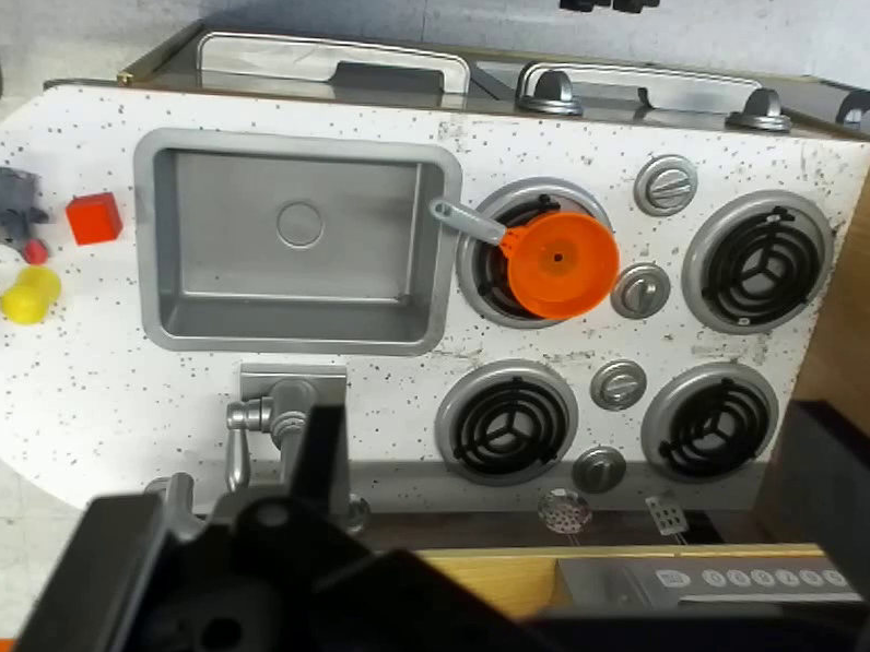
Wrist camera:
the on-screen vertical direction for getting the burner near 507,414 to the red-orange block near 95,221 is up
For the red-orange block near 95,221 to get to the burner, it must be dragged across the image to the right.
